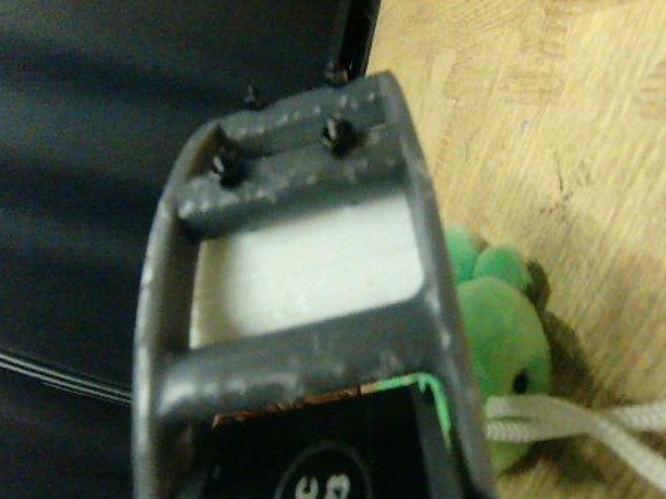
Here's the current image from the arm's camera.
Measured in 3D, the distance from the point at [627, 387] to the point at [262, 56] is 58 centimetres.
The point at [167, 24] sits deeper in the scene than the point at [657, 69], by 48 centimetres.
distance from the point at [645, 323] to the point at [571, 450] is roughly 3 centimetres
